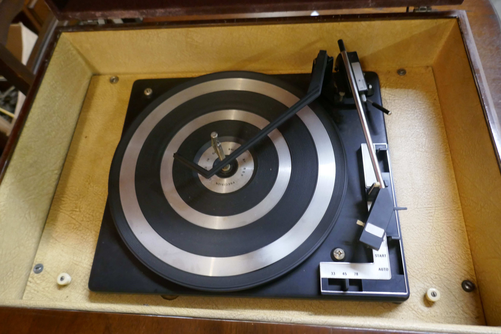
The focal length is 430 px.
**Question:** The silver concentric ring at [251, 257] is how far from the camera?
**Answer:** 45.6 cm

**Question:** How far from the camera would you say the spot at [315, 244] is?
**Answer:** 45.4 cm

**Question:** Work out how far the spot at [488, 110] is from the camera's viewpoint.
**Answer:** 46.0 cm

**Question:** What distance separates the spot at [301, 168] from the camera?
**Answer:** 49.7 cm

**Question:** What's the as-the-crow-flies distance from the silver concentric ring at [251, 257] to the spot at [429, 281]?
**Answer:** 19.3 cm

